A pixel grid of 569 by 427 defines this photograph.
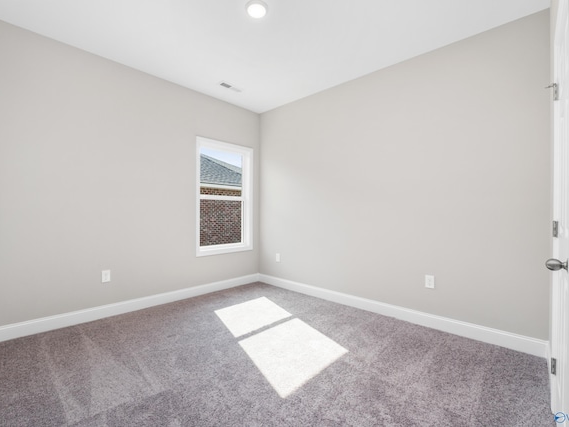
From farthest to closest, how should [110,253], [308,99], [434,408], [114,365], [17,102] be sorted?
[308,99], [110,253], [17,102], [114,365], [434,408]

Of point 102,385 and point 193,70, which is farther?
point 193,70

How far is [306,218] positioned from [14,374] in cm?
304

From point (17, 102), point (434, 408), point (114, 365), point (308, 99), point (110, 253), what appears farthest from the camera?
point (308, 99)

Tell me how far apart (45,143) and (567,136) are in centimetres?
360

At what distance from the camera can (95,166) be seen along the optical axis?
2825 mm

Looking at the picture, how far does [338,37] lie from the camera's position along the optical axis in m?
2.56

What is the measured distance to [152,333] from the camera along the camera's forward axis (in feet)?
8.33

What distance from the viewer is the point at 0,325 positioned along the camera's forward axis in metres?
2.30

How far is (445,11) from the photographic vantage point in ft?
7.41

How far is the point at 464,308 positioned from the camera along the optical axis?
2.59 metres

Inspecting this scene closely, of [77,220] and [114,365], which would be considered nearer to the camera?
[114,365]

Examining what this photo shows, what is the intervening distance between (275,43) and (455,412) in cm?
303

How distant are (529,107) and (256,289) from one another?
11.2 ft

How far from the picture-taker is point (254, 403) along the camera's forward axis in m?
1.64

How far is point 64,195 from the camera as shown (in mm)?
2632

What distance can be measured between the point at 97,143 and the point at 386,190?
3005 mm

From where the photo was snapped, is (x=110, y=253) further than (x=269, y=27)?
Yes

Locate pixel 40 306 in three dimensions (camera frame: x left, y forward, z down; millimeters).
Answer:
(2184, 2504, 830)

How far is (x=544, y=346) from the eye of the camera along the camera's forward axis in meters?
2.22

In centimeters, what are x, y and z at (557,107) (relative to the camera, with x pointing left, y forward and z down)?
(-162, 176, -63)

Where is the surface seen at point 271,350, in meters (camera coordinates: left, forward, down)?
(0.11, 2.27, 1.08)

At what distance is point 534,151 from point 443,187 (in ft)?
2.19
